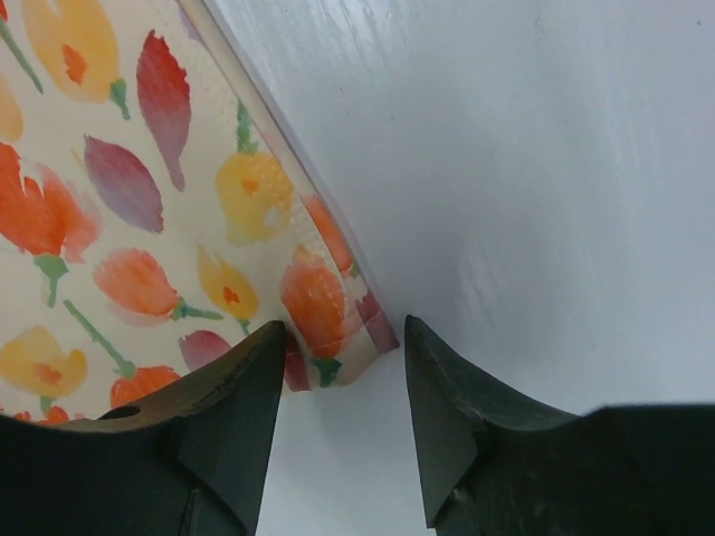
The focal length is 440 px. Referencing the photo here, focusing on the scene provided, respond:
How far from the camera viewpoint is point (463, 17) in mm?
116

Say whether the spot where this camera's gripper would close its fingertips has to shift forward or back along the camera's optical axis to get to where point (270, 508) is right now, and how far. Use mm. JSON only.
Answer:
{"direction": "forward", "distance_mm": 34}

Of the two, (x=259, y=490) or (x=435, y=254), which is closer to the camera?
(x=259, y=490)

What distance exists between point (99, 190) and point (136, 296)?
3.7 centimetres

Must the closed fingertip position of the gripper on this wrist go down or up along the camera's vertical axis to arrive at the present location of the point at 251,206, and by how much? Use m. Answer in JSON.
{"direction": "up", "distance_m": 0.039}

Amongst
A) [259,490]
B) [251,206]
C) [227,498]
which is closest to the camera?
[227,498]

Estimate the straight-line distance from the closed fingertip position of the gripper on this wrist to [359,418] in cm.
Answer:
3.8

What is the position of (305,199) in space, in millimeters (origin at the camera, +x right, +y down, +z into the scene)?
(-16, -22, 134)

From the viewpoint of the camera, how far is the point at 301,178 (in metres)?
0.133

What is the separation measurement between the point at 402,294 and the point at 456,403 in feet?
0.226

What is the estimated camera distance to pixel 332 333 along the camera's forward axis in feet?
0.485

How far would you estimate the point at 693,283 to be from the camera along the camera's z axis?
135mm

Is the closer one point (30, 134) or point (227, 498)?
point (227, 498)

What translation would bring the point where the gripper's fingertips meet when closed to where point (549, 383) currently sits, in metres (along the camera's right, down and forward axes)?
(0.070, 0.019, 0.002)

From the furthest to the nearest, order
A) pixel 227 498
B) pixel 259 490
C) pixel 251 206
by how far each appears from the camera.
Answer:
1. pixel 251 206
2. pixel 259 490
3. pixel 227 498

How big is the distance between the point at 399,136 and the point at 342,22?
34 mm

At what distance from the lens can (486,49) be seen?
0.386 ft

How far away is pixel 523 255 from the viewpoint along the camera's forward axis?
0.447 feet

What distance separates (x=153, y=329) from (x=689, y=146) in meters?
0.177

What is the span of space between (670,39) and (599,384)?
0.105 m

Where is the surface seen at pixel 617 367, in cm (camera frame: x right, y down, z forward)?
(8.6, 3.2, 14.7)

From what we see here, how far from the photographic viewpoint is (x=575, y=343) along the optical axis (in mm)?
145

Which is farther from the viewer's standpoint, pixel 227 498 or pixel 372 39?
pixel 372 39

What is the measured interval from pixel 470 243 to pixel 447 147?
0.099 feet

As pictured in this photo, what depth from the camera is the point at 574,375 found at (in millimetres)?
149

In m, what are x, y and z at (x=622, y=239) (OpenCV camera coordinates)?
(0.080, -0.010, 0.132)

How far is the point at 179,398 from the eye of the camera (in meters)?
0.082
